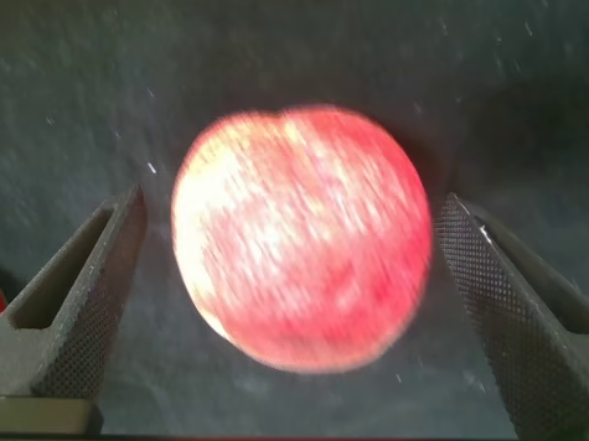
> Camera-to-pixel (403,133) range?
13.1 centimeters
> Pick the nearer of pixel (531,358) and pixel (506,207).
pixel (531,358)
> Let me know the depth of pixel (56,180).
13.6 centimeters
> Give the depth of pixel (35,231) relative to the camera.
14.6 centimeters
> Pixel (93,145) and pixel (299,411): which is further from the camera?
pixel (299,411)
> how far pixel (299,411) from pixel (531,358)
13.5 centimeters
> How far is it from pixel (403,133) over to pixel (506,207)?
4.6 centimeters
